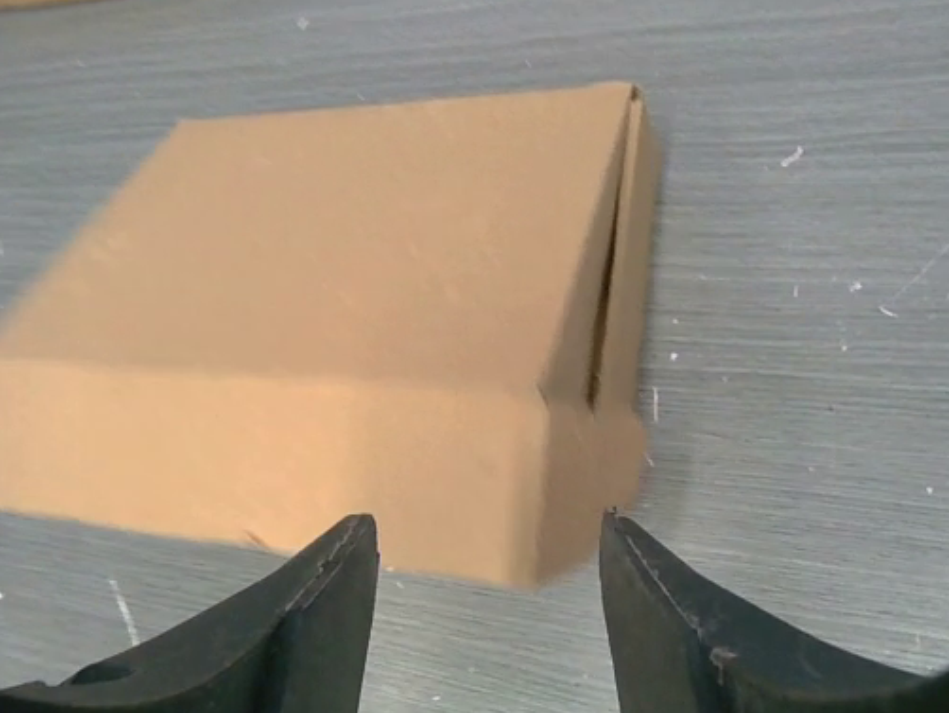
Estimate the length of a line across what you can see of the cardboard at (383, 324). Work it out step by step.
Actual size ≈ 27.6 cm
Edges: (18, 306), (639, 338)
Apparent size = √((639 − 18)² + (338 − 306)²) = 622 px
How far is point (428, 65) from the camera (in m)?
0.434
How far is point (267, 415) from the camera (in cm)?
25.2
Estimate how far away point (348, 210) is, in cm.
31.7
